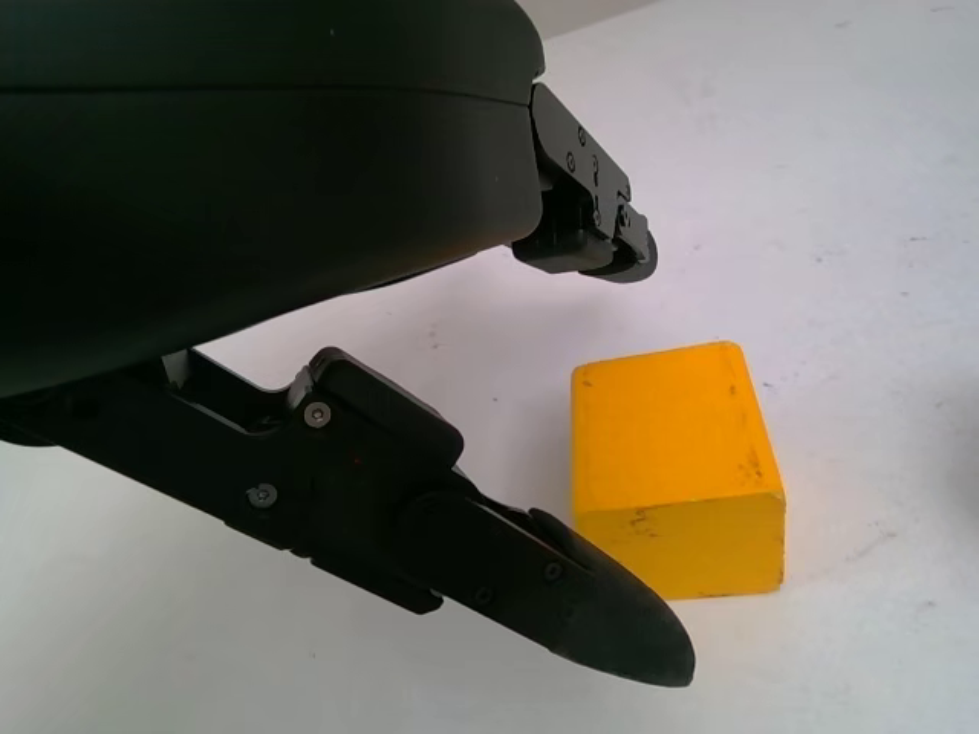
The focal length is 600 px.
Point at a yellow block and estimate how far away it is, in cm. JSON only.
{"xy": [675, 477], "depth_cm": 13.7}
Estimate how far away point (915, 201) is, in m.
0.232
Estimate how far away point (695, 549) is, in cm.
14.4
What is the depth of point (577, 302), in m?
0.263
